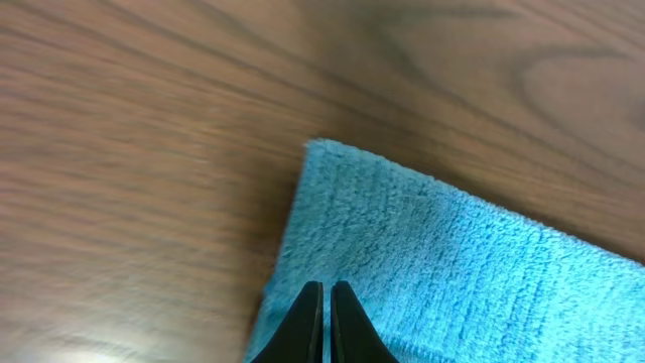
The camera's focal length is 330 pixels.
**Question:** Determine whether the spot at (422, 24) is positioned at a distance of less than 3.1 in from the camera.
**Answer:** no

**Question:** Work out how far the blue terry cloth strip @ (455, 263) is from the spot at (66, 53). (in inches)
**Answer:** Estimated: 7.7 in.

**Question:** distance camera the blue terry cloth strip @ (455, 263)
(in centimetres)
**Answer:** The blue terry cloth strip @ (455, 263) sits about 15.8 cm away.

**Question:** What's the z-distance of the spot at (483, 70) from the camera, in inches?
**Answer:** Approximately 7.3 in.

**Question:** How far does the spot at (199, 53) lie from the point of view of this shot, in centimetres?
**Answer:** The spot at (199, 53) sits about 14.7 cm away.

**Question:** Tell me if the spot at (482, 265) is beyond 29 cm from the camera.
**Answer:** no

